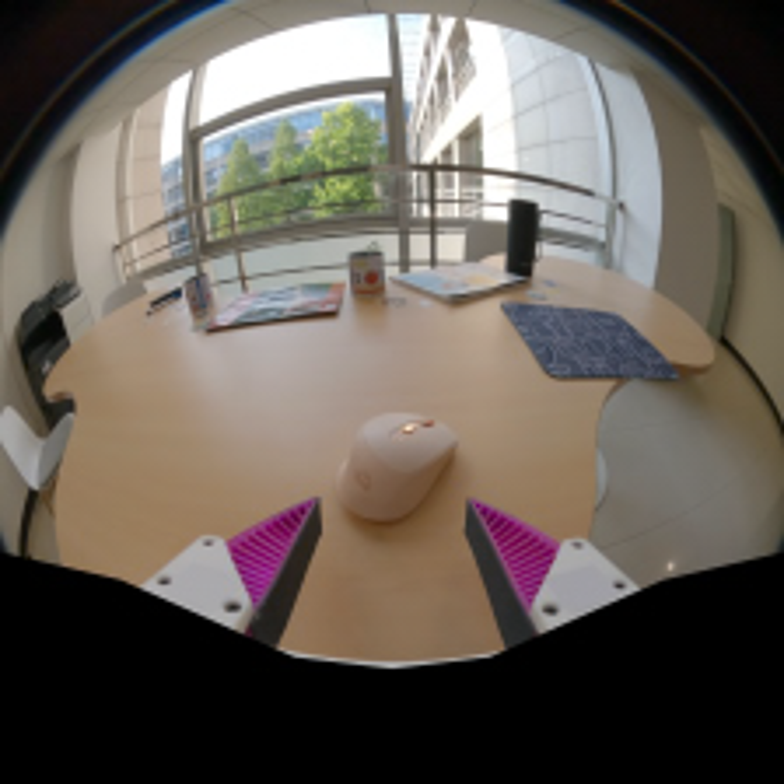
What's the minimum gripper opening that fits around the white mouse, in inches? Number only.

2.6

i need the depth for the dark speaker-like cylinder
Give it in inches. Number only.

24.7

